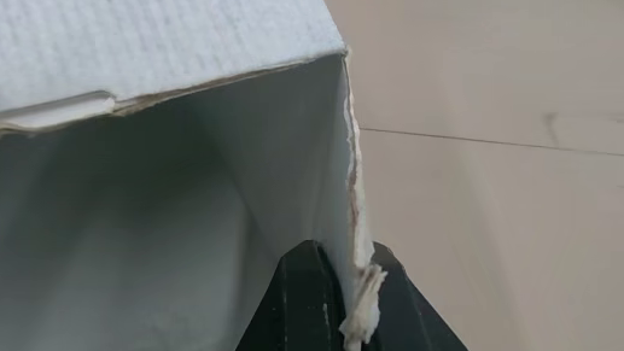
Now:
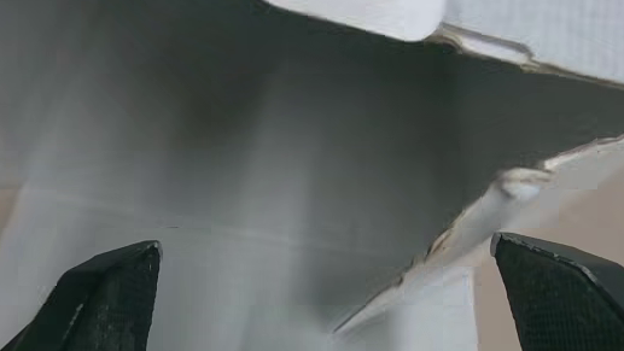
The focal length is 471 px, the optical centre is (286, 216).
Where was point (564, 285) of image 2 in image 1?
on the gripper
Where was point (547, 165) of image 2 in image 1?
moved
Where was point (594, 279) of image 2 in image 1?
on the gripper
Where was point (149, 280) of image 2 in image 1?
on the gripper
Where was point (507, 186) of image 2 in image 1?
moved
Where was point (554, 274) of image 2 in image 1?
on the gripper
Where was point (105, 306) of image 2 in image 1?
on the gripper
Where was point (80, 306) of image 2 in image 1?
on the gripper
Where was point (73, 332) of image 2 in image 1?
on the gripper
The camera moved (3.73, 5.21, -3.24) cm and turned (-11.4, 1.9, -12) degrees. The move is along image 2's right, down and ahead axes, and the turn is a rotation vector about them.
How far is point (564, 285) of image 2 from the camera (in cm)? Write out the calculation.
Match in image 1: it moves with the camera, so can't triangulate
Depth by eye ~ 7.2 cm
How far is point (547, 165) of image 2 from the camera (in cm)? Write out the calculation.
Match in image 1: it moved, so can't triangulate
Depth by eye ~ 8.3 cm
